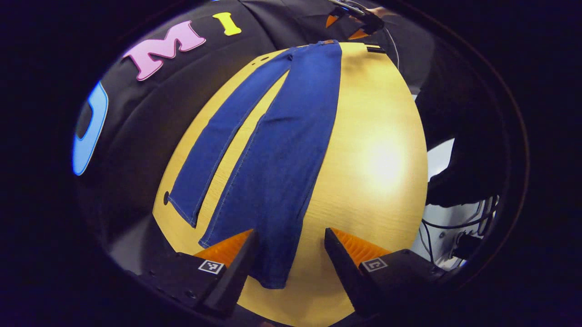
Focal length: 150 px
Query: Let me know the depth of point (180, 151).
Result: about 15 inches
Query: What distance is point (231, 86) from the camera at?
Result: about 19 inches
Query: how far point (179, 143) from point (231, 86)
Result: about 13 inches
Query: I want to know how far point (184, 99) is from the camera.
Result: about 15 inches
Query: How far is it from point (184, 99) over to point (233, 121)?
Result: about 11 inches
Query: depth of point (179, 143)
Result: about 17 inches
